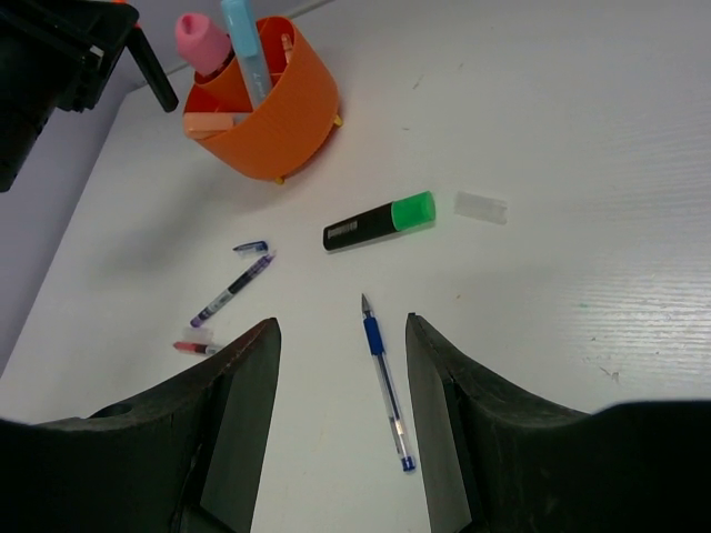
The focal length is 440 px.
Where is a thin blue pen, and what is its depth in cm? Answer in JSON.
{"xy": [262, 261], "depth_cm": 43.8}
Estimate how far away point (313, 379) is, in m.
0.357
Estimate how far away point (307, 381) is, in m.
0.360
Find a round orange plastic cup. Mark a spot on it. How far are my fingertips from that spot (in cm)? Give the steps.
Where the fingertips would meet: at (342, 326), depth ≈ 14.9 cm
Round orange plastic cup: at (280, 136), depth ≈ 41.1 cm
Ahead = object depth − fingertip depth = 41.1 − 14.9 = 26.2 cm
Right of the fingertips ≈ -6.7 cm
Down from the fingertips ≈ -14.5 cm
Total distance = √(ahead² + right² + down²) = √(26.2² + (-6.7)² + (-14.5)²) = 30.7 cm
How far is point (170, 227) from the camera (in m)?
0.567
